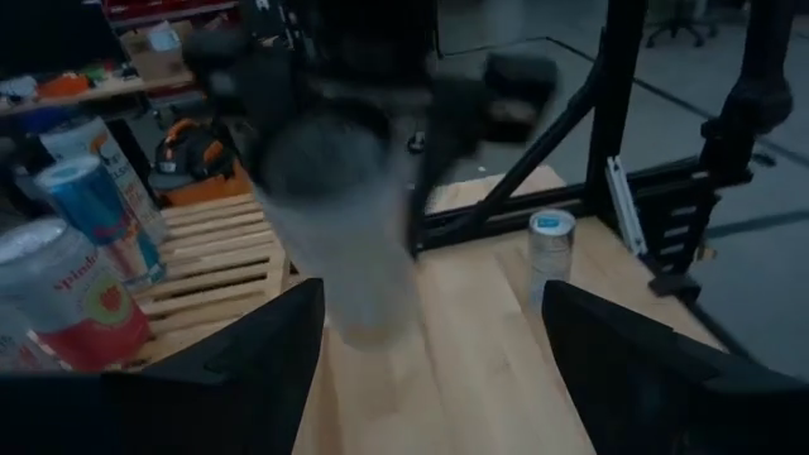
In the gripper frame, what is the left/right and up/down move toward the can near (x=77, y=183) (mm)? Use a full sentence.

It's 295 millimeters to the left and 25 millimeters down in the gripper's frame.

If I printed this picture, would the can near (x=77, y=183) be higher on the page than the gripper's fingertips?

Yes.

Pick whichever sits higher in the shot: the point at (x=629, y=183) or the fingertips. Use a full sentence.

In the shot, the point at (x=629, y=183) appears higher than the fingertips.

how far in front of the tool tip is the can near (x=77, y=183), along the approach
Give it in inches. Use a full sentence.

The can near (x=77, y=183) lies ahead of the gripper tips, along the gripper axis, by 9.6 inches.

